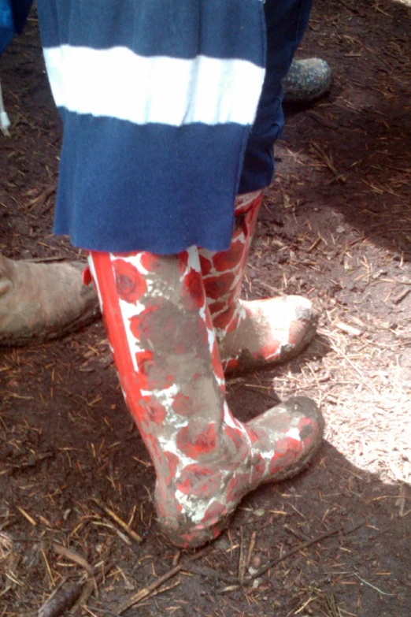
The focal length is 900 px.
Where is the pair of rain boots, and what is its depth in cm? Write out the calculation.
Position in the image: (190, 376)
Endpoints: (180, 253), (218, 533)
Apparent size = √((218 − 180)² + (533 − 253)²) = 283 px
Real size ≈ 28.6 cm
Distance from the camera = focal length × real size ÷ apparent size = 900 × 28.6 ÷ 283 = 91.0 cm
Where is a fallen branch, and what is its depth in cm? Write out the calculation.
Position in the image: (298, 549)
Endpoints: (244, 579), (362, 522)
Apparent size = √((362 − 244)² + (579 − 522)²) = 131 px
Real size ≈ 14.0 cm
Distance from the camera = focal length × real size ÷ apparent size = 900 × 14.0 ÷ 131 = 96.2 cm
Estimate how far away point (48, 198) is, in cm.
141.5
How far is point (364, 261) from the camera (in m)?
1.43
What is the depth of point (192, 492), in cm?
92.5
